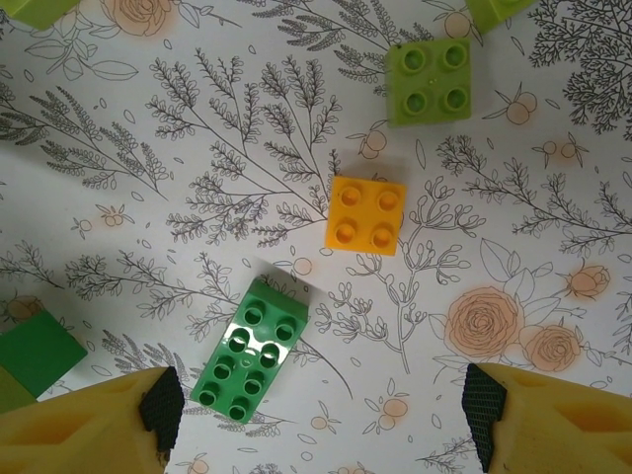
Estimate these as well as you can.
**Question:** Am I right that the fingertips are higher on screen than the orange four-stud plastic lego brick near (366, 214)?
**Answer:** No.

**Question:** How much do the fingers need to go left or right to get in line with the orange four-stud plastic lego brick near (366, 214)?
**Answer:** About 2.0 centimeters right, I think.

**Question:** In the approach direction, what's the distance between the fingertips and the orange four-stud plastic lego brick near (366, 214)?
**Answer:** Roughly 8.5 centimeters ahead of the tips.

